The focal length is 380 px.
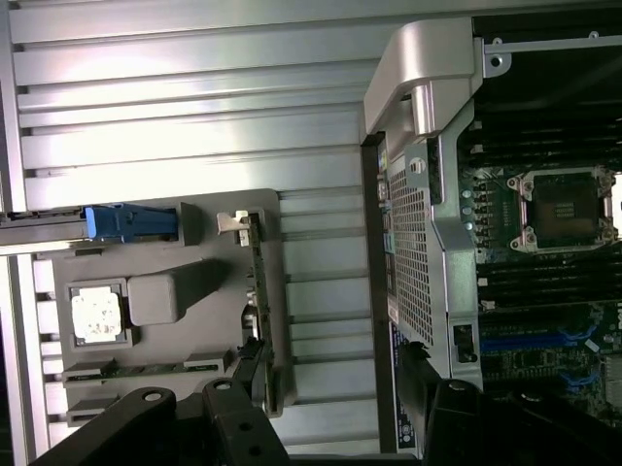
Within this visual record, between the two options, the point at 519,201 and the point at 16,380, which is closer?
the point at 519,201

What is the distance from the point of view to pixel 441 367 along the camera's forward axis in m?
0.210

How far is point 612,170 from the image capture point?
340mm

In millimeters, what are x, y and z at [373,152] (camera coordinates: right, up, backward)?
(57, 77, -345)

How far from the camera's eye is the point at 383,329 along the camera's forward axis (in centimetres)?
35.0

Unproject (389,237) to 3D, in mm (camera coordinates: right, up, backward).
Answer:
(67, 0, -324)

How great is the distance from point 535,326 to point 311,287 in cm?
20.7

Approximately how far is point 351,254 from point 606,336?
245 millimetres

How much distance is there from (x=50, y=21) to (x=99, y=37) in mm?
50

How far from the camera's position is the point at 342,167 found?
36.0 centimetres

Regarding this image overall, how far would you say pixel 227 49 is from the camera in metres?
0.358

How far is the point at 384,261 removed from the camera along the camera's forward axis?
34.8 cm

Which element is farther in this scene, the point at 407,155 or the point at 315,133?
the point at 315,133

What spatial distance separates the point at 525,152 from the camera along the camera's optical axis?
13.41 inches

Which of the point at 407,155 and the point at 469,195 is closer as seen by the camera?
the point at 407,155

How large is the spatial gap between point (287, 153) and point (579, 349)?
32.5cm

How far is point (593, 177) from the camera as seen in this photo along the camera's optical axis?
0.341 meters
